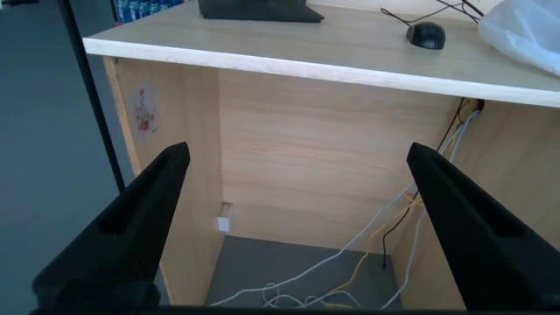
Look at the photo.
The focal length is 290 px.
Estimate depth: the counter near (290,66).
274 millimeters
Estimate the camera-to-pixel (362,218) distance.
1153 millimeters
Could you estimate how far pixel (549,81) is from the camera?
344 millimeters
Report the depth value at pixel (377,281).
1176 millimeters
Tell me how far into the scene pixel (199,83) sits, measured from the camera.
691 millimeters
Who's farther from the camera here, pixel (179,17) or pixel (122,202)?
Pixel (179,17)
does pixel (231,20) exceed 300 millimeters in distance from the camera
Yes
